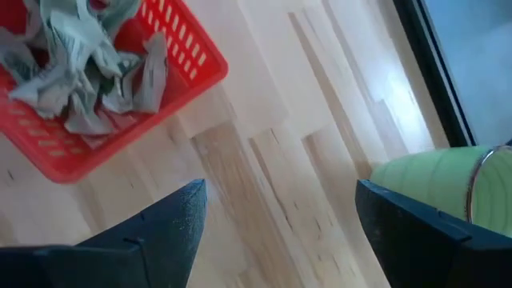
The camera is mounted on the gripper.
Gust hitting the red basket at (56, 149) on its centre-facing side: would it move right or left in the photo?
Left.
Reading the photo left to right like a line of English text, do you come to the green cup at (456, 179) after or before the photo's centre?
After.
